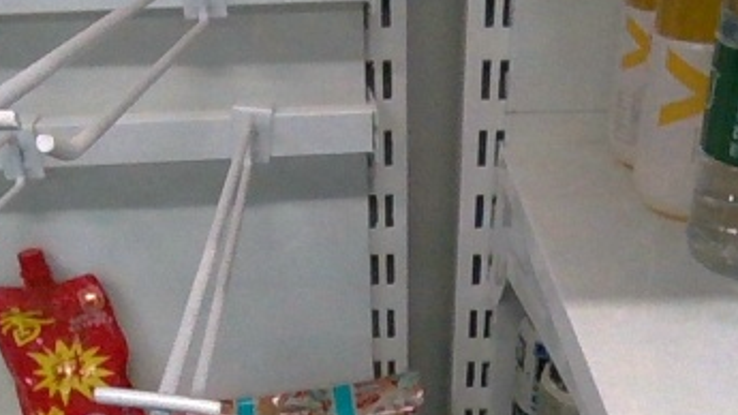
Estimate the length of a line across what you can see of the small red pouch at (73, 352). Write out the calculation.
True size ≈ 8.8 cm
Edge pixels: (13, 375), (123, 334)
Size in pixels = √((123 − 13)² + (375 − 334)²) = 117 px
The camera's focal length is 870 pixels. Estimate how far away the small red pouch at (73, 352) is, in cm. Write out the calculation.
Depth = focal length × true size / size in pixels = 870 × 8.8 / 117 = 65.4 cm
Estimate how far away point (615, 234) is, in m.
0.483
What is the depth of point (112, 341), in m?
0.640
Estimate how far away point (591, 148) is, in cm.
58.7
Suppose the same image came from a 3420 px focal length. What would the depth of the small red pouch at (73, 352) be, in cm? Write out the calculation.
Depth = focal length × true size / size in pixels = 3420 × 8.8 / 117 = 257.2 cm
